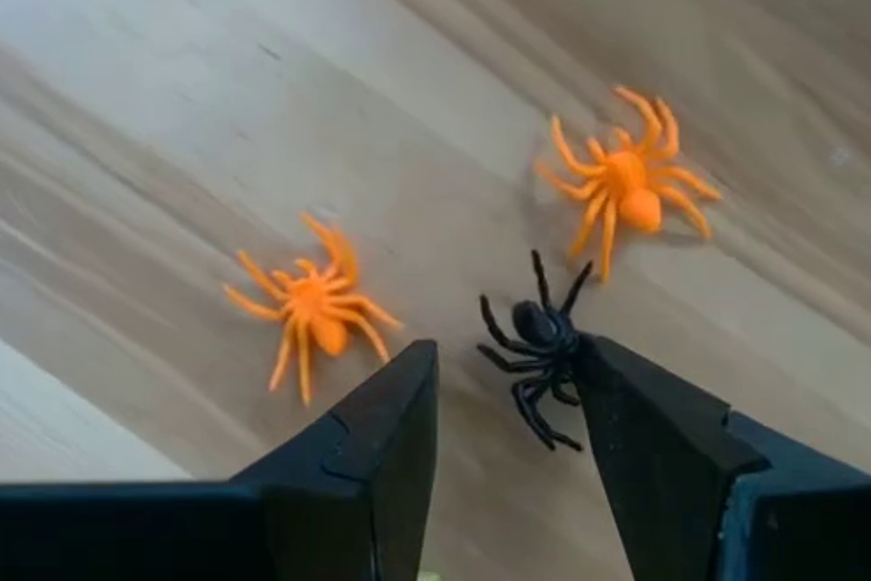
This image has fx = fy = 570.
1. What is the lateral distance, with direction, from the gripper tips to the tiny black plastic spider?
Right 0.5 centimetres.
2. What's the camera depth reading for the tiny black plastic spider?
10.9 centimetres.
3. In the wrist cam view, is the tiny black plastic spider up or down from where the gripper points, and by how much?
Up 0.7 centimetres.
